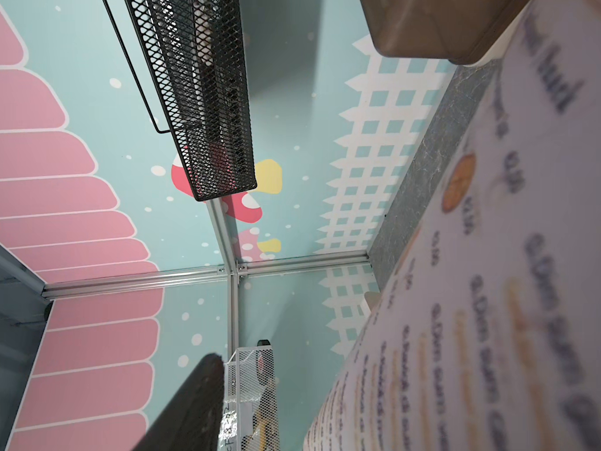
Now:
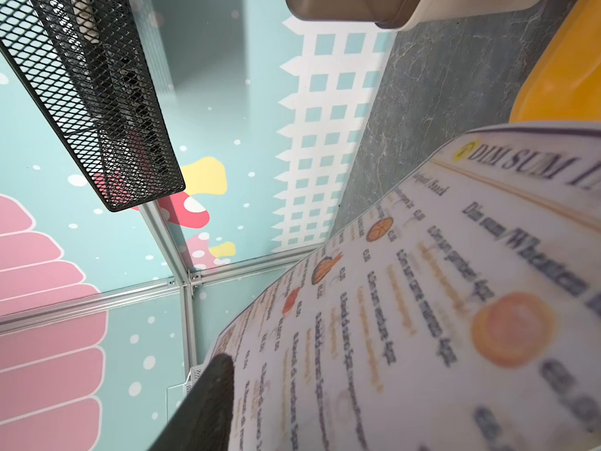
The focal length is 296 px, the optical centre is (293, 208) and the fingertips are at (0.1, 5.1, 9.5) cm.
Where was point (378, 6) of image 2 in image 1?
[452, 45]
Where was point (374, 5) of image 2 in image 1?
[448, 44]
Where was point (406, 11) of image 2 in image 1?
[479, 52]
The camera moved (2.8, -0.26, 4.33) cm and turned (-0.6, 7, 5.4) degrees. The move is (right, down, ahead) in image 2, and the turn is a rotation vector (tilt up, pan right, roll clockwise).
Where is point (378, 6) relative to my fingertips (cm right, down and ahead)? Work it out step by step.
Same point in image 1: (452, 45)
Lens distortion: small
Corrected for the turn = (452, 45) rotated by (0.6, -7, -5.4) degrees = (394, 38)
Shift in y = 38 - 6 = 32 px
Pixels from centre = 38 - 208 = -170 px
Depth = (focal length * move down - pixels from centre * move ahead) / shift = (296 * (-0.26) - (-170) * 4.33) / 32 = (-76.96 - (-736.1)) / 32 = 659.14 / 32 = 20.6 cm
Right of the camera ~ 5.9 cm
Down from the camera ~ -13.1 cm
From the fingertips = (right, down, depth) - fingertips = (5.9, -13.1, 20.6) - (0.1, 5.1, 9.5) = (5.8, -18.2, 11.1) cm
Would the fingertips close on that exact spot? no
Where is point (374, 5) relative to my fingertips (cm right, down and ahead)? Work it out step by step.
Same point in image 1: (448, 44)
Lens distortion: small
Corrected for the turn = (448, 44) rotated by (0.6, -7, -5.4) degrees = (390, 37)
Shift in y = 37 - 5 = 32 px
Pixels from centre = 37 - 208 = -171 px
Depth = (focal length * move down - pixels from centre * move ahead) / shift = (296 * (-0.26) - (-171) * 4.33) / 32 = (-76.96 - (-740.43)) / 32 = 663.47 / 32 = 20.7 cm
Right of the camera ~ 5.7 cm
Down from the camera ~ -13.2 cm
From the fingertips = (right, down, depth) - fingertips = (5.7, -13.2, 20.7) - (0.1, 5.1, 9.5) = (5.6, -18.3, 11.2) cm
Would the fingertips close on that exact spot? no
